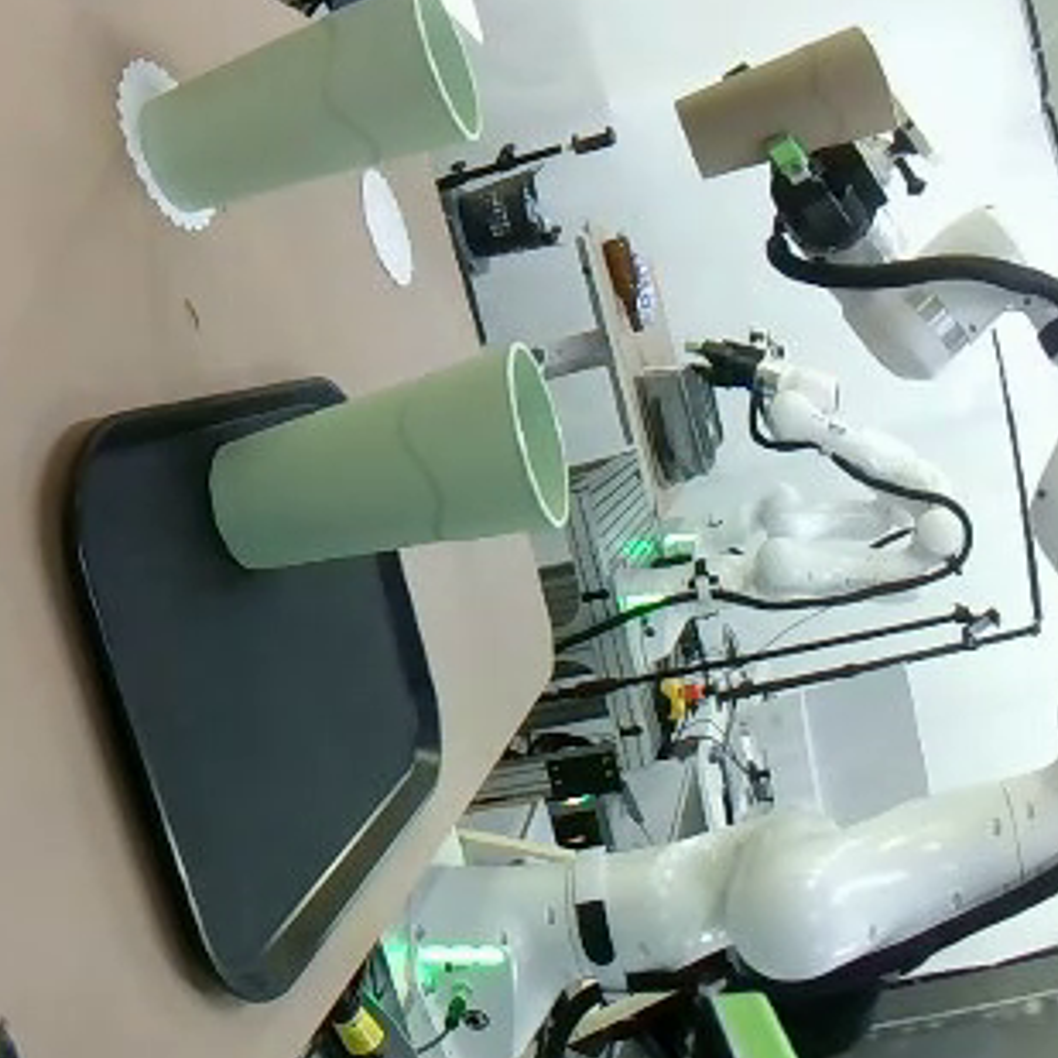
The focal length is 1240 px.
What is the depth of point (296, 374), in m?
0.723
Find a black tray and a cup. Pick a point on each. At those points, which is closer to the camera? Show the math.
Black tray: at (272, 696), depth ≈ 61.3 cm
Cup: at (446, 457), depth ≈ 53.6 cm
Compare the depths: 53.6 < 61.3
Closer to the camera: cup
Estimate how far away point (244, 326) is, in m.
0.668
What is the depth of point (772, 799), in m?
2.752
